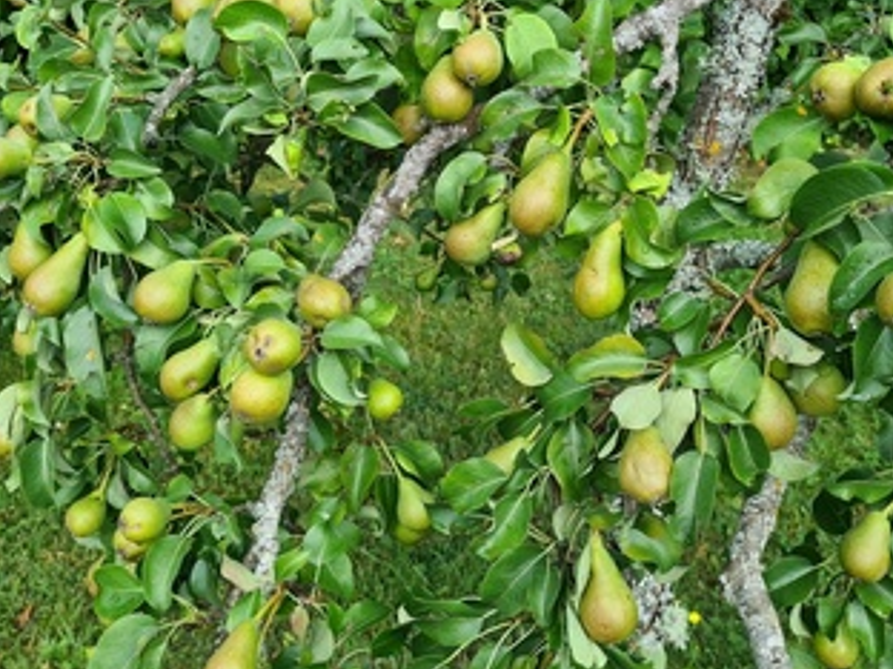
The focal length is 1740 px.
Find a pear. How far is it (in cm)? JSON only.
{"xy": [608, 598], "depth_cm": 126.9}
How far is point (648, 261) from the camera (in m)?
1.288
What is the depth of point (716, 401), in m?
1.220
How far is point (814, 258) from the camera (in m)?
1.182
